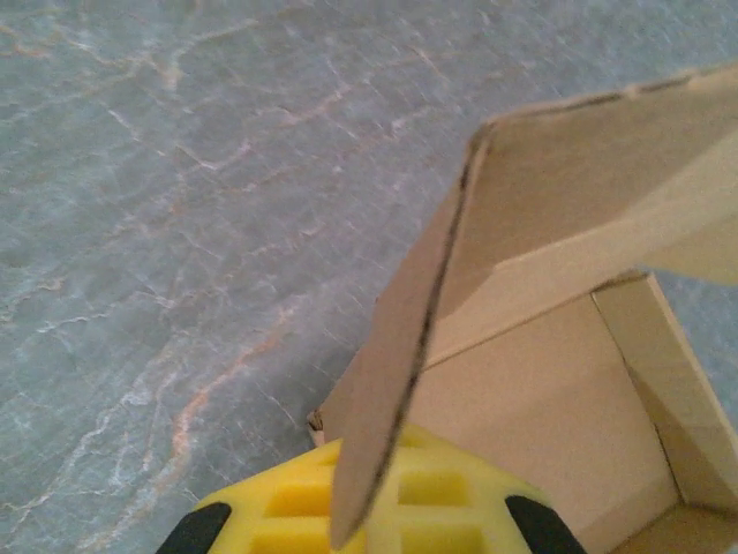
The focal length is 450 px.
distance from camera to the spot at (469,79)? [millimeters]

about 319 mm

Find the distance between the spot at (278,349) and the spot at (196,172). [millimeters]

about 109 mm

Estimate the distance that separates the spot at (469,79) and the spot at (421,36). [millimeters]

about 45 mm

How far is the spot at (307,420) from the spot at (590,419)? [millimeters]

about 172 mm

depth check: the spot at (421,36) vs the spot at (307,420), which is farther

the spot at (421,36)

